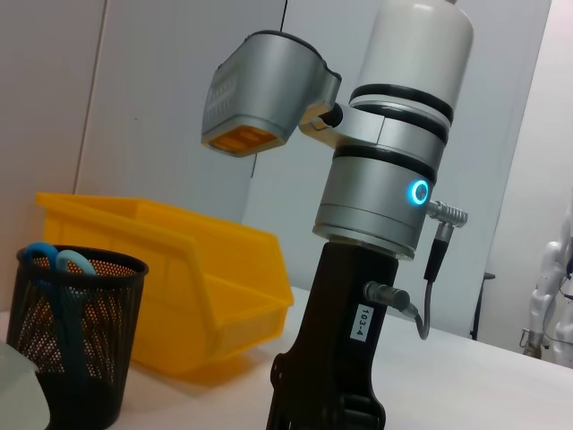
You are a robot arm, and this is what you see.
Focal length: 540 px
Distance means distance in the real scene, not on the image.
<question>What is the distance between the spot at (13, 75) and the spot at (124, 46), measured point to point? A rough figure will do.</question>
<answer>around 14 centimetres</answer>
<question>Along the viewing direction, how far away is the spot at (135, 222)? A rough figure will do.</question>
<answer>around 46 centimetres</answer>
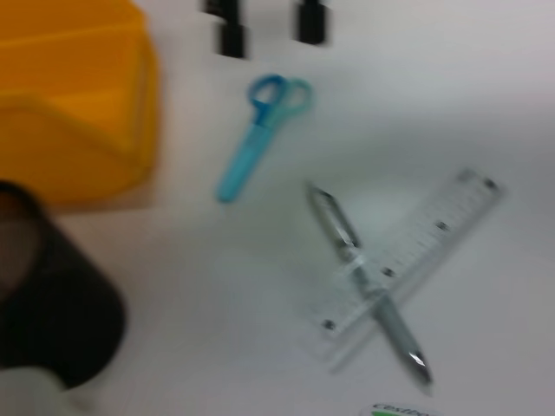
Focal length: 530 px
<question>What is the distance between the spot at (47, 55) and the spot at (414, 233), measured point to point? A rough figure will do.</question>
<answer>around 31 centimetres</answer>
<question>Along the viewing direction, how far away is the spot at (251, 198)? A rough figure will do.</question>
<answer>around 38 centimetres</answer>
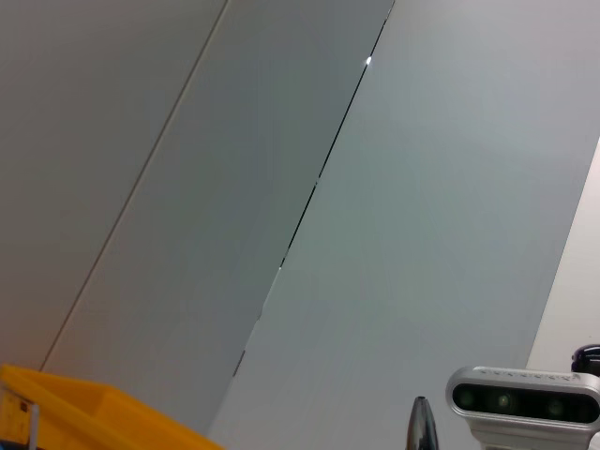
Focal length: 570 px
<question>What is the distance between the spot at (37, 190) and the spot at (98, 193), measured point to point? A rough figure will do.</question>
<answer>around 7 centimetres</answer>
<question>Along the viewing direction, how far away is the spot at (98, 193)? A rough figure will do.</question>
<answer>around 55 centimetres</answer>
